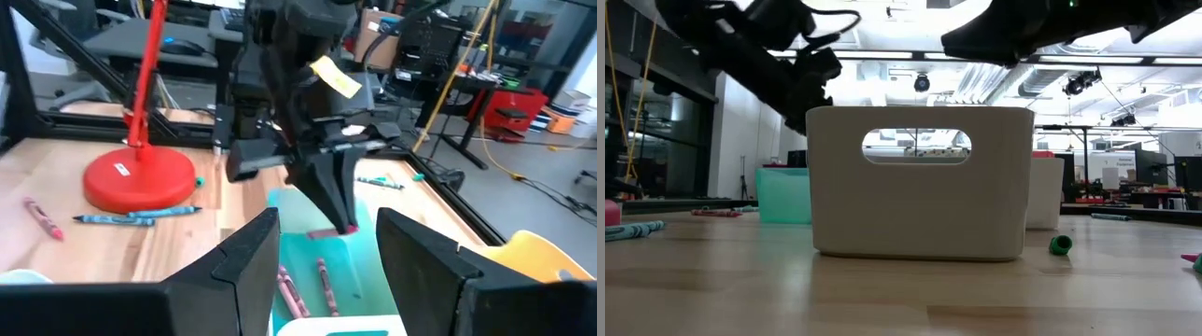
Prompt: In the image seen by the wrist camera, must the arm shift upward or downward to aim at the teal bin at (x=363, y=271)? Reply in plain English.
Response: In the camera picture, the vertical way to aim at the teal bin at (x=363, y=271) is down.

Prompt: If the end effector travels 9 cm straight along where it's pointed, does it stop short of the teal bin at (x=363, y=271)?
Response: Yes

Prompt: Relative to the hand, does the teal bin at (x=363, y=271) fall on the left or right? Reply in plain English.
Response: Aligning the TCP with the teal bin at (x=363, y=271) requires a shift to the right.

